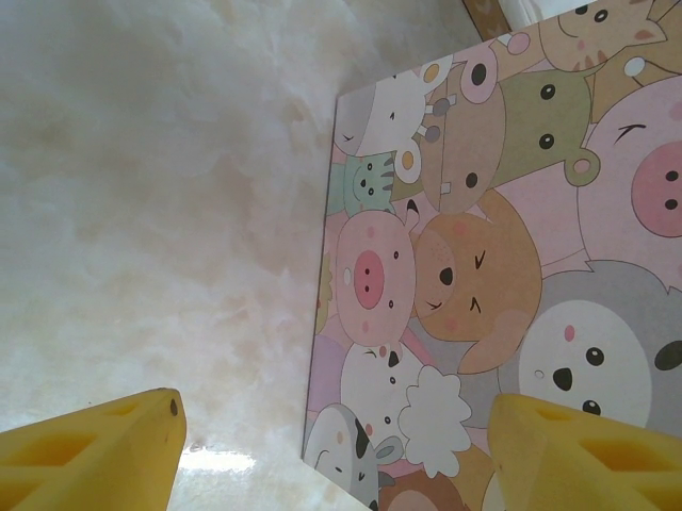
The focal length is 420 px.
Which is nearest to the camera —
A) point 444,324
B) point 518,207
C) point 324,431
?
point 518,207

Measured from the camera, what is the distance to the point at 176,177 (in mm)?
185

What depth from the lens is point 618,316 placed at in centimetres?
12.3

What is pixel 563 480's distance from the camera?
0.065 metres

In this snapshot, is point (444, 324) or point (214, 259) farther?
point (214, 259)

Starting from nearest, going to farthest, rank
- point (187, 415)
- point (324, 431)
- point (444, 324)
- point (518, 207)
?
point (518, 207)
point (444, 324)
point (187, 415)
point (324, 431)

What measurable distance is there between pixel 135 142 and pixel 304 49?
10.5 cm

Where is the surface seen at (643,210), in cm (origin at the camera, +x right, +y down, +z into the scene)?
(9.0, -1.4, 12.0)

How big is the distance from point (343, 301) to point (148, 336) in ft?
0.314

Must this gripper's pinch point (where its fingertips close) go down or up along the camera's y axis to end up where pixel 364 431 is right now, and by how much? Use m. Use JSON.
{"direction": "down", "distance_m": 0.050}

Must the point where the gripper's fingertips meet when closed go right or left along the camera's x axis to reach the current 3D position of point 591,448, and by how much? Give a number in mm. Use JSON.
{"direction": "right", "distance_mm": 42}

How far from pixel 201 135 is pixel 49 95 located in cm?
5.9

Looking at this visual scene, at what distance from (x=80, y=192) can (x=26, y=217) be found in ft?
0.067

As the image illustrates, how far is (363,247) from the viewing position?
21.3cm

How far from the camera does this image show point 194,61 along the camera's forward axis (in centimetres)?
18.7

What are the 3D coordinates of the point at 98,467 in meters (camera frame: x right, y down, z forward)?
(-0.035, 0.031, 0.062)

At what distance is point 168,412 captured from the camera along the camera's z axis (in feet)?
0.282

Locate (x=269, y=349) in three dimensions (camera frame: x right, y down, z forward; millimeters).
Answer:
(-34, 48, 221)

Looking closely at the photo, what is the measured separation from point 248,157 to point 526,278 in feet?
0.452

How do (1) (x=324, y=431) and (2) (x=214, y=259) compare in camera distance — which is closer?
(2) (x=214, y=259)

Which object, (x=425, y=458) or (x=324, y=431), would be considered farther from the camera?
(x=324, y=431)

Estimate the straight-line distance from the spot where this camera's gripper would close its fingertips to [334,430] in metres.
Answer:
0.140

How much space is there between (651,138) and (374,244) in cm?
11.6

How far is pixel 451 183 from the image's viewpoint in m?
0.173

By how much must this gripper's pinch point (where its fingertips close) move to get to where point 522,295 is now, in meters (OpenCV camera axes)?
(0.065, -0.022, 0.053)

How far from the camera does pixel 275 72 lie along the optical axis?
0.214 metres

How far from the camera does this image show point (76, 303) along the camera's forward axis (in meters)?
0.163
